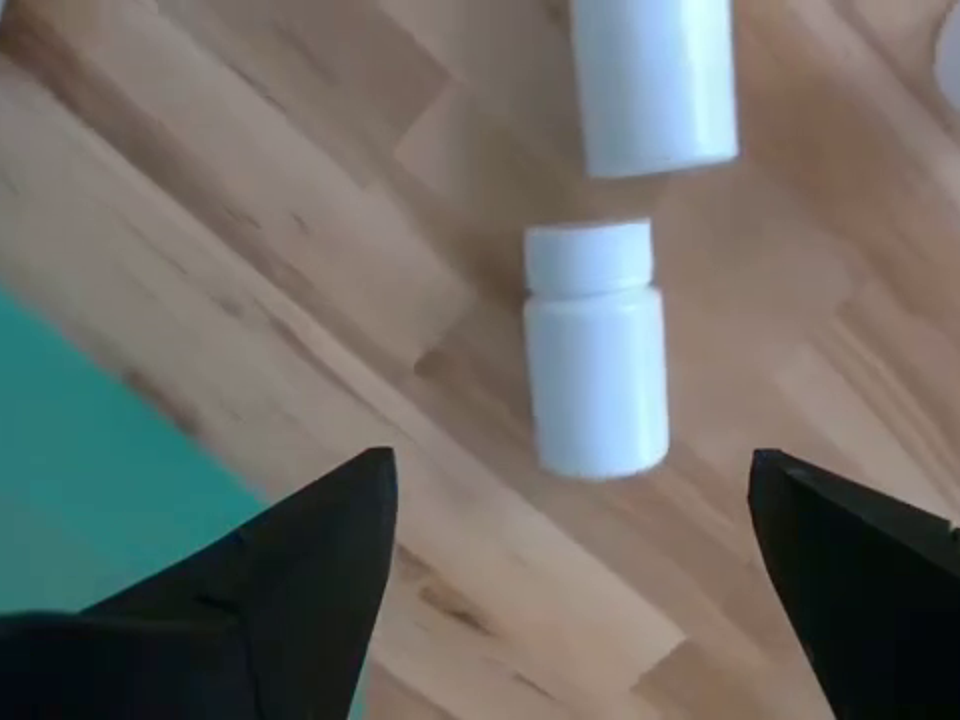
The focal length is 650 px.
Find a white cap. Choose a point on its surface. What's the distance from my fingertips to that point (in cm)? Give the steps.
Where the fingertips would meet: at (584, 471), depth ≈ 10.9 cm
White cap: at (587, 259), depth ≈ 17.0 cm
Forward = object depth - fingertip depth = 17.0 - 10.9 = 6.1 cm
Right of the fingertips ≈ 0.7 cm
Down from the fingertips ≈ -4.5 cm
Distance = √(forward² + right² + down²) = √(6.1² + 0.7² + (-4.5)²) = 7.6 cm
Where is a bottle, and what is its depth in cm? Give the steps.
Location: (593, 313)
Edge pixels: (588, 226), (604, 479)
Apparent size = √((604 - 588)² + (479 - 226)²) = 254 px
Physical size ≈ 7.1 cm
Depth = focal length × physical size / apparent size = 650 × 7.1 / 254 = 18.2 cm
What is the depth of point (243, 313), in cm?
21.6
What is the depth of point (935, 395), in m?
0.216
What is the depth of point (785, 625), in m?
0.243
